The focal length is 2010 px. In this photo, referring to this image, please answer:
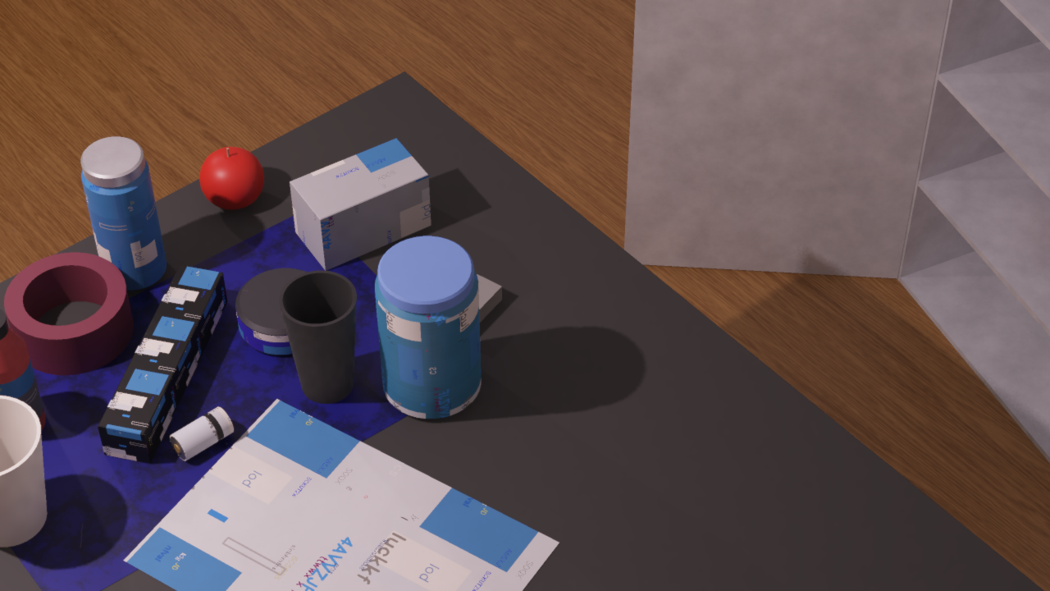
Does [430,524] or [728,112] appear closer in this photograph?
[430,524]

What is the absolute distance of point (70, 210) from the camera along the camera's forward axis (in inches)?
120.50

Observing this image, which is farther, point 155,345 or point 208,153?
point 208,153

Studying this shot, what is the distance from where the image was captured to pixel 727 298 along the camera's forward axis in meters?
2.929

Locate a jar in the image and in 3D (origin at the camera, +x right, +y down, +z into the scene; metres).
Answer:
(124,209), at (-0.361, -0.077, 1.809)

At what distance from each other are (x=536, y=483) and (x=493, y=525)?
0.059 m

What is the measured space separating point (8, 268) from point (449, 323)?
1.464 metres

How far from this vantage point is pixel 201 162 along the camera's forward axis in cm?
313.5

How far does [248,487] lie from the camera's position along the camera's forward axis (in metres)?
1.728

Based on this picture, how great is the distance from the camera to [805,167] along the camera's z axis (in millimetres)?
2809

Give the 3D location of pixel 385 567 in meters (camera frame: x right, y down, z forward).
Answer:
(-0.115, 0.226, 1.669)

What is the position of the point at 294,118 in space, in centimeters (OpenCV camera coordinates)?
(-36.7, -28.2, 320.5)

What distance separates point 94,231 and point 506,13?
1639 mm

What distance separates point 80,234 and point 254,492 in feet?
4.584

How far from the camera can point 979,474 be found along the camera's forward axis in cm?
270.1

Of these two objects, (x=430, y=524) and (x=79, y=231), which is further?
(x=79, y=231)

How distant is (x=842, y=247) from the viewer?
9.563ft

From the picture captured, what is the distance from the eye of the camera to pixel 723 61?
2.685 meters
